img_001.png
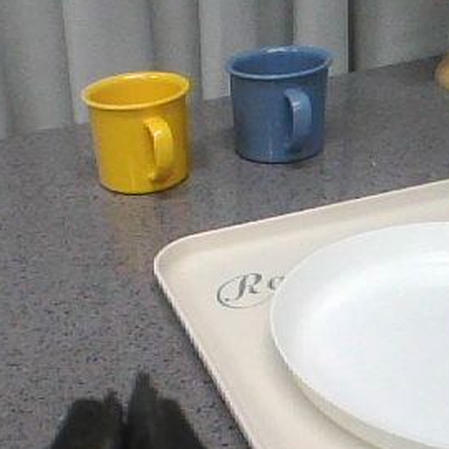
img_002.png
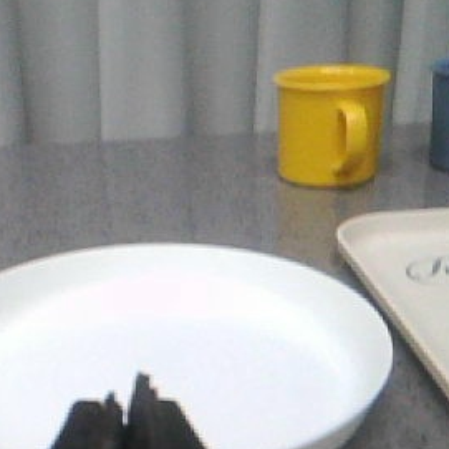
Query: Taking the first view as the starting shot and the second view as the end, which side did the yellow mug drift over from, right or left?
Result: Left.
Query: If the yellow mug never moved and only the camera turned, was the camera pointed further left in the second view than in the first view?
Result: Yes.
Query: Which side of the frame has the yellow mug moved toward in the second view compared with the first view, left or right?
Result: Right.
